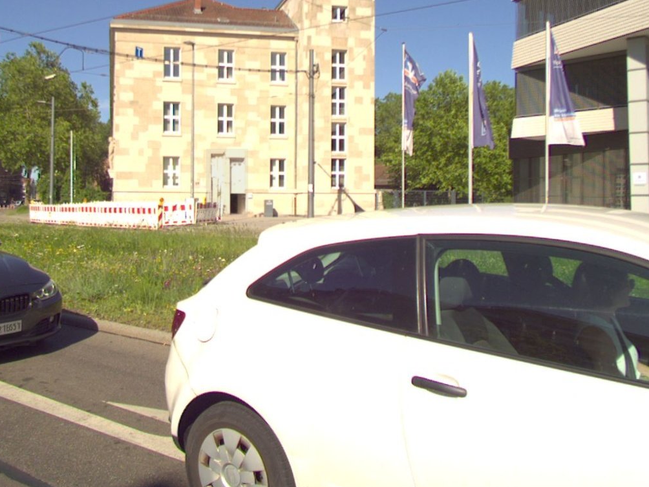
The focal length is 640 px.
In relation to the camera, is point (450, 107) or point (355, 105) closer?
point (355, 105)

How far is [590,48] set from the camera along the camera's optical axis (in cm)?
3216

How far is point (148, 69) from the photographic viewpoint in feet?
131

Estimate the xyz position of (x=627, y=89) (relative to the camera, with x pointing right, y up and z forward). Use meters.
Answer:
(13.18, 6.69, 30.56)

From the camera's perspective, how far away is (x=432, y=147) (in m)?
67.1

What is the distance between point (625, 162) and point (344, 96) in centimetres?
1685

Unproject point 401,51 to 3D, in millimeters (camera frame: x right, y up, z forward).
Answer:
(2861, 7115, 24807)

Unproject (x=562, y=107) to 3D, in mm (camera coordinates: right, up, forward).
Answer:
(7708, 4397, 22454)

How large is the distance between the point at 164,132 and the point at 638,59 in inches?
1037

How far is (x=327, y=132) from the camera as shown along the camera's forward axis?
140ft

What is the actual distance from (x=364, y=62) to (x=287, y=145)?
7.38 m

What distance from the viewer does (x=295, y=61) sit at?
43.0 metres

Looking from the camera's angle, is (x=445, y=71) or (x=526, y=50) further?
(x=445, y=71)

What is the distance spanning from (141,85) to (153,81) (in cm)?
84

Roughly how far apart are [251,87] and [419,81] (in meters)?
19.7

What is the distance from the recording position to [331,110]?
42.8 m

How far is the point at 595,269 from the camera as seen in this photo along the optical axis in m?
2.87

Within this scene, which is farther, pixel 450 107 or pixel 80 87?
pixel 450 107

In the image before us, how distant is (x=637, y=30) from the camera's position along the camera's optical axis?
96.2 ft

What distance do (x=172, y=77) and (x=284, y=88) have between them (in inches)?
296

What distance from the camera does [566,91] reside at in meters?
22.4

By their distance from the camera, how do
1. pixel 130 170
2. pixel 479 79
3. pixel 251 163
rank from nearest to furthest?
1. pixel 479 79
2. pixel 130 170
3. pixel 251 163

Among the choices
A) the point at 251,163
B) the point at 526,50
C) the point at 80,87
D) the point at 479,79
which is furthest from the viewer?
the point at 80,87
